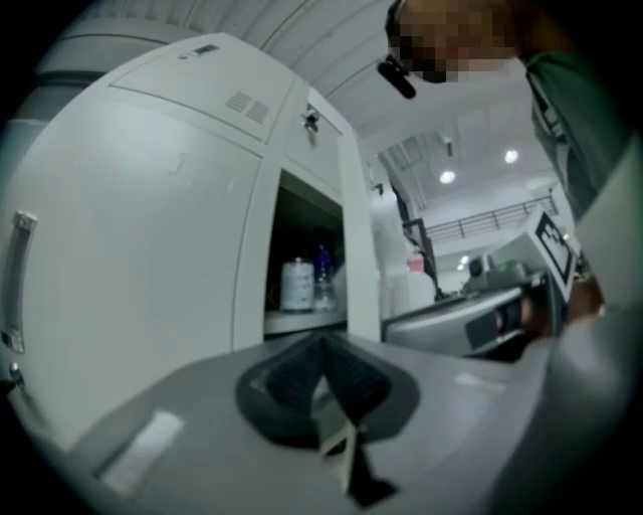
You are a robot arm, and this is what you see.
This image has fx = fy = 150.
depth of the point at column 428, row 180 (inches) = 183.8
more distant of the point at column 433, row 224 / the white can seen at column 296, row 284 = point at column 433, row 224
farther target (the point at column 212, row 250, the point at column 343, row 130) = point at column 343, row 130
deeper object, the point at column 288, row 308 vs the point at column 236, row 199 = point at column 288, row 308
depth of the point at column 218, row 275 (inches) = 4.5
